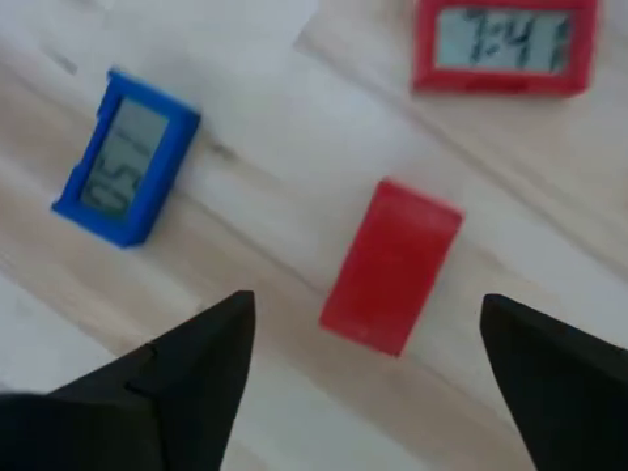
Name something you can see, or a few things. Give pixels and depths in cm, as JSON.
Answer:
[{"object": "red clock", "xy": [506, 46], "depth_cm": 15.2}, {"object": "red rectangular block", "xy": [391, 266], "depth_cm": 16.1}, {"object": "pale display", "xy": [127, 157], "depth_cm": 16.5}]

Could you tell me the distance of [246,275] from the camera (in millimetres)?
180

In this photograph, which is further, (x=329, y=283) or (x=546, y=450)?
(x=329, y=283)

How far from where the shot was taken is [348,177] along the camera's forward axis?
0.561ft

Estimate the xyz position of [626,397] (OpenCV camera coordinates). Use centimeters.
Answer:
(4.5, 2.3, 5.9)

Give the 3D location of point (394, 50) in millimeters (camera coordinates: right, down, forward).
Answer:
(32, -72, 164)

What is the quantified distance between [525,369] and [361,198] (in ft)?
0.326

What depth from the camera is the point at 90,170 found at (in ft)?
0.549

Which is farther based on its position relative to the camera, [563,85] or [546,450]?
[563,85]

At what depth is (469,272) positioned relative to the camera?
0.553 feet

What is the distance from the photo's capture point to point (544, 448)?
79 millimetres

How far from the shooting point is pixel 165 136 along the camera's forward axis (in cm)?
16.4

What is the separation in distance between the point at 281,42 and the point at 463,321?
0.134 m

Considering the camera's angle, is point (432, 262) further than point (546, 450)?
Yes

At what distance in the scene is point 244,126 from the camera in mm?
174

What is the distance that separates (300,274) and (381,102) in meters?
0.076

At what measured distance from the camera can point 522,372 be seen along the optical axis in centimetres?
8.5

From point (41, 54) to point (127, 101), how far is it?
54 millimetres
